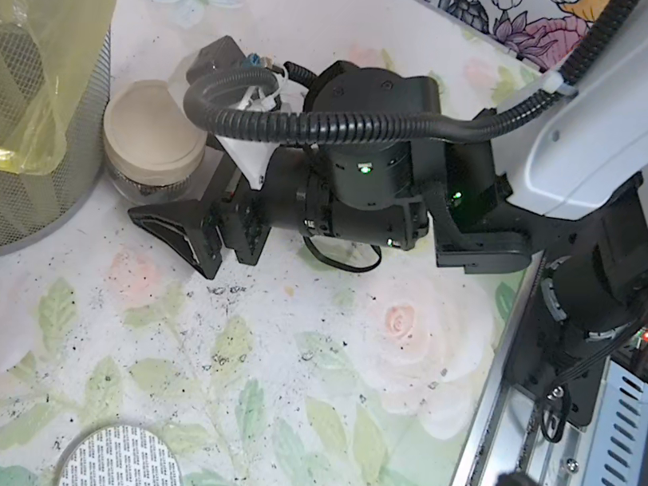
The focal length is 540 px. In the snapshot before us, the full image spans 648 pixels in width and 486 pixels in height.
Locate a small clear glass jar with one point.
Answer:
[152, 157]

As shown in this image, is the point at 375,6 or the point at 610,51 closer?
the point at 610,51

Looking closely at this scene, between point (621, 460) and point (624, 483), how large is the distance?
0.052 feet

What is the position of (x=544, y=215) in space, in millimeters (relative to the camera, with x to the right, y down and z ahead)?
(125, -16, 339)

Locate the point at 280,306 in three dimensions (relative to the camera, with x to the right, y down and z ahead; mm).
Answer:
(-39, 46, 438)

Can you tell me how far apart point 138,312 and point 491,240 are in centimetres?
25.5

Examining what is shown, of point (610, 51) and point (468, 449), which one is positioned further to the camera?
point (468, 449)

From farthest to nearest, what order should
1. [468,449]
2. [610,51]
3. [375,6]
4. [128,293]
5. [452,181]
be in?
[375,6], [468,449], [128,293], [452,181], [610,51]

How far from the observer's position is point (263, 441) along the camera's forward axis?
394 millimetres

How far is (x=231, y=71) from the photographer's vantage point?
1.044ft

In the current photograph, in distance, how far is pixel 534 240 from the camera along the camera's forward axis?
1.177 ft

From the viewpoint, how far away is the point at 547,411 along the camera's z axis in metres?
0.468

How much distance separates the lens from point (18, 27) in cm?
19.6

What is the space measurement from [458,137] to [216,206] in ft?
0.532

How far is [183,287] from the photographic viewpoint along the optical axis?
16.53 inches

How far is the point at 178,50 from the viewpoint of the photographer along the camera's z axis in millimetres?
518

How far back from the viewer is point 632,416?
1.612 ft
